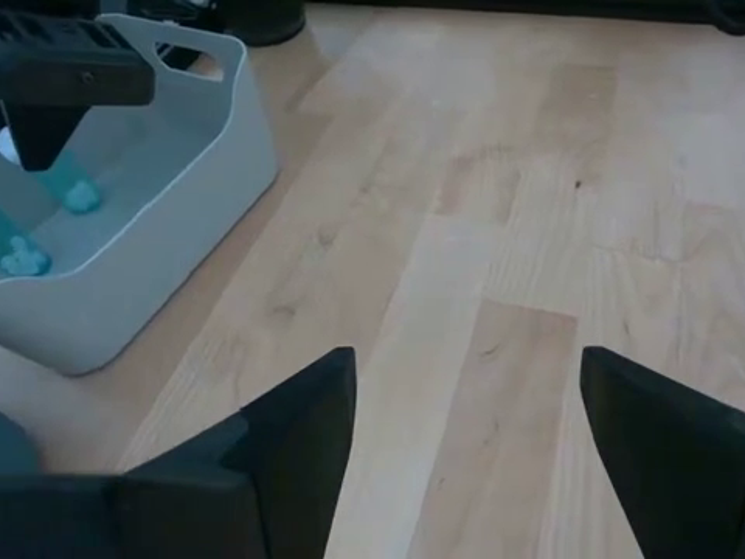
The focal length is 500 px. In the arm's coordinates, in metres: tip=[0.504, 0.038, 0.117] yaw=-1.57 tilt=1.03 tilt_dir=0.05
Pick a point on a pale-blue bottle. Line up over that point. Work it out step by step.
Pale-blue bottle: at (65, 179)
Spot straight below the gripper: (477, 514)
Gap right in the picture ≈ -0.245 m
Gap up in the picture ≈ 0.193 m
Picture right, in the arm's axes = (cos(yaw), sin(yaw)) = (cos(-1.57), sin(-1.57)) = (0.001, -1.000)
Picture up, in the arm's axes = (-sin(yaw), cos(yaw)) = (1.000, 0.001)
Move = gap right × picture right + gap up × picture up = -0.245 × (0.001, -1.000) + 0.193 × (1.000, 0.001) = (0.193, 0.245) m
New position = tip + move = (0.504, 0.038) + (0.193, 0.245) = (0.697, 0.283) m
Distance to move = √(0.193² + 0.245²) = 0.312 m
Already lined up (within 0.02 m)? 0.312 ≥ 0.02, so no
